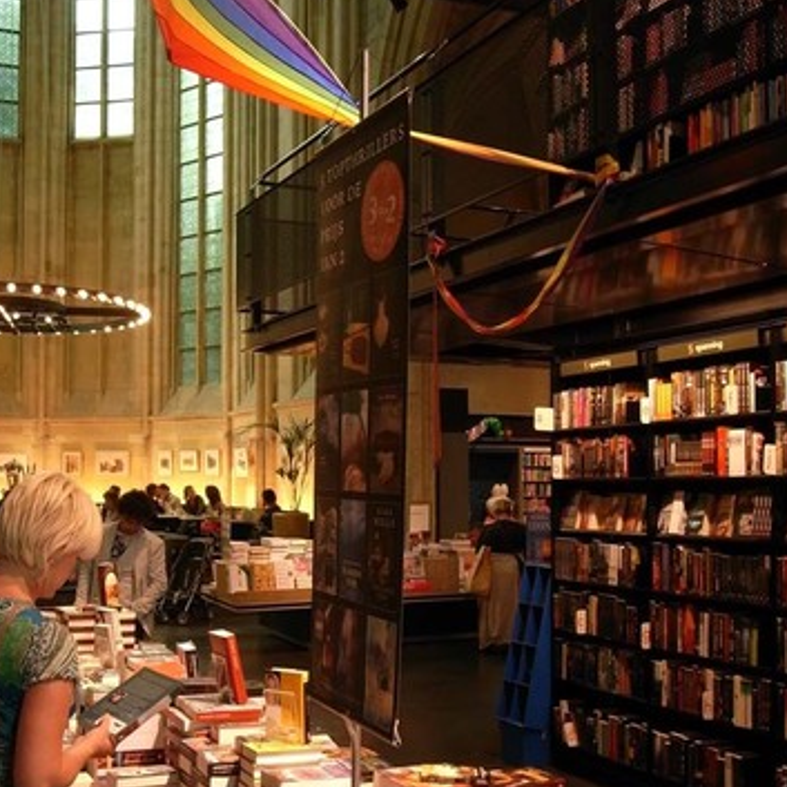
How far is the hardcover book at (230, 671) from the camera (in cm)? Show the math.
Endpoints: (220, 628), (234, 703)
True size ≈ 26.1 cm
Size in the image = √((234 - 220)² + (703 - 628)²) = 76 px
Focal length ≈ 1080 px
Distance = focal length × true size / size in the image = 1080 × 26.1 / 76 = 370.9 cm
